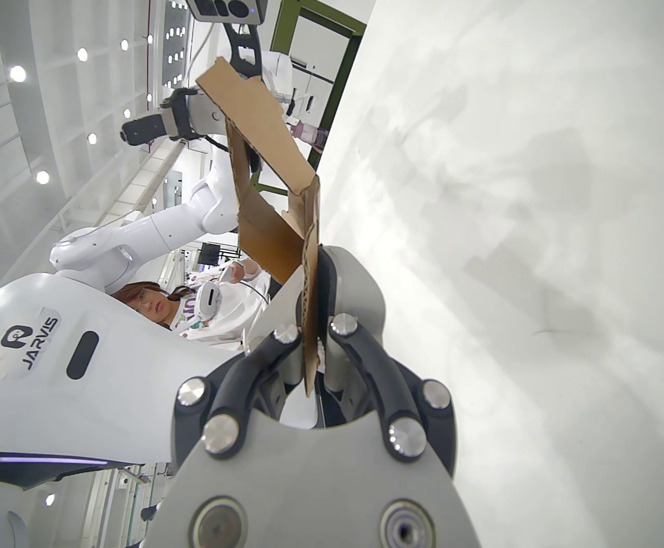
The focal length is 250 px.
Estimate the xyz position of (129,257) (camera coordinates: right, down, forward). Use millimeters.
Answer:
(-420, -5, 513)

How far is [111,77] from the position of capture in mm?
4679

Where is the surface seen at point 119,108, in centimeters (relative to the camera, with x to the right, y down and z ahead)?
(-459.0, -336.2, 514.3)

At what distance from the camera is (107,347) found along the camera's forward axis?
34.7 cm

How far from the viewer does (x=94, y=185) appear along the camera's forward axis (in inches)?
192.57

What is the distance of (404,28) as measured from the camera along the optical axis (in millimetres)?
371

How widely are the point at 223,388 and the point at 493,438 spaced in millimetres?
242

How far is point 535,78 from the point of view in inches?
7.48

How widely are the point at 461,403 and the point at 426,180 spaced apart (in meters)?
0.251

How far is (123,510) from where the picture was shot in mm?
3502

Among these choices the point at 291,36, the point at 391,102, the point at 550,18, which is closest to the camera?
the point at 550,18

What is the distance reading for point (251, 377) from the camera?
0.069 meters

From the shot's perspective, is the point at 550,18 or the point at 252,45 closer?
the point at 550,18

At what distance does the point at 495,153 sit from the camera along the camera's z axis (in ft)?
0.727

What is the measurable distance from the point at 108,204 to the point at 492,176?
7.341m

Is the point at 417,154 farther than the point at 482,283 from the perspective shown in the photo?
Yes

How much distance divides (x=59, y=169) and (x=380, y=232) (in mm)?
6304

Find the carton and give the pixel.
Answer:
(264,228)
